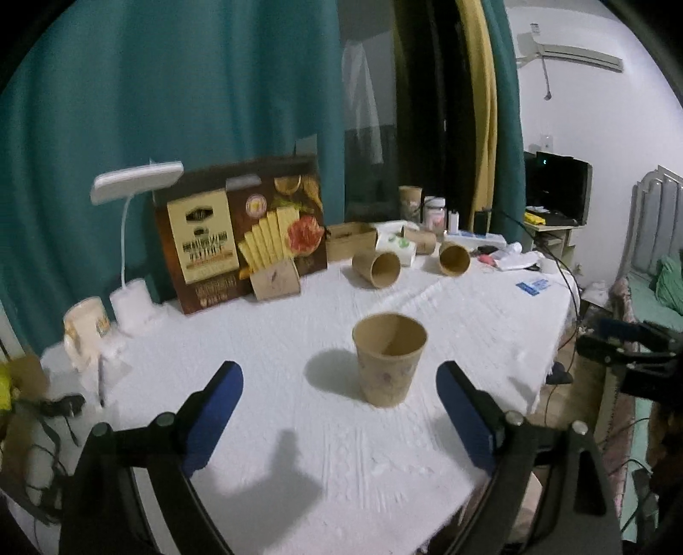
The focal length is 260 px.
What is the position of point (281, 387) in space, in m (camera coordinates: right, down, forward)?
(-0.068, 0.116, 0.296)

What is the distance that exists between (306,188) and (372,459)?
1.548ft

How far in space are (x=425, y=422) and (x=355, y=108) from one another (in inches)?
63.36

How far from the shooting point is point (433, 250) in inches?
24.21

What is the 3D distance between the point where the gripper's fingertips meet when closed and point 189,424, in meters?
0.080

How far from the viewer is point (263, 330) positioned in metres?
0.402

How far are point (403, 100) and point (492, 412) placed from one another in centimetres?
148.9

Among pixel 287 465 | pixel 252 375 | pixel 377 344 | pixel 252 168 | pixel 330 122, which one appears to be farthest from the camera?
pixel 330 122

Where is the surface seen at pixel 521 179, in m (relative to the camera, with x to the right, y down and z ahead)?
(0.817, -0.502, 0.882)

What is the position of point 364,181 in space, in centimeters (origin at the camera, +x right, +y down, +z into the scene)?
(15.4, -64.7, 143.9)

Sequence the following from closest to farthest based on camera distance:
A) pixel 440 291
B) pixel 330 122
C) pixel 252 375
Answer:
pixel 252 375, pixel 440 291, pixel 330 122

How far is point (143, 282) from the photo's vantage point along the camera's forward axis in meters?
0.423

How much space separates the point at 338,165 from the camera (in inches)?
23.47

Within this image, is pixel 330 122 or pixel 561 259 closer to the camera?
pixel 330 122

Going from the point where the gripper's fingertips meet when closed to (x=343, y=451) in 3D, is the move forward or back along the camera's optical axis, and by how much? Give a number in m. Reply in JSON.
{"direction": "forward", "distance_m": 0.089}

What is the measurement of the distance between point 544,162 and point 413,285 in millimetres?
1728

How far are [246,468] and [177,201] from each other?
1.336ft

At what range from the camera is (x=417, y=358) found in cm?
23.1

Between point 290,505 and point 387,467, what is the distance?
95 millimetres

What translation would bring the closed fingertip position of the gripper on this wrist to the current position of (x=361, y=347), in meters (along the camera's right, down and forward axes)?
(0.021, 0.015, 0.101)

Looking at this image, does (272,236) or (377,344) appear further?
(272,236)

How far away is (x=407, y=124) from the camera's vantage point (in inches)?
44.86

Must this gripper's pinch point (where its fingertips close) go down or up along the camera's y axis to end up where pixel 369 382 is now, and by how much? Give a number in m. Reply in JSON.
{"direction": "down", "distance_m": 0.055}

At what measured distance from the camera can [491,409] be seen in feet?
0.236

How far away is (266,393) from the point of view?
0.288m

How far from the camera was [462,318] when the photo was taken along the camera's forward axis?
396 mm

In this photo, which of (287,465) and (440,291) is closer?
(287,465)
